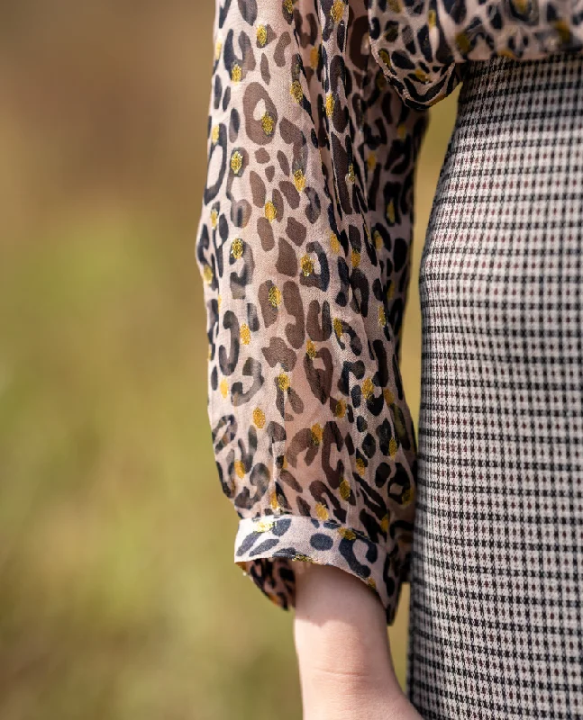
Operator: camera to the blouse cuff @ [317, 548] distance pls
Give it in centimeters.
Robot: 67.8
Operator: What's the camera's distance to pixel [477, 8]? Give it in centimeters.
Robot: 65.0
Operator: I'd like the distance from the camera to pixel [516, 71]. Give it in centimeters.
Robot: 67.0
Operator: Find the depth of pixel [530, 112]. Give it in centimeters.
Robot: 65.4
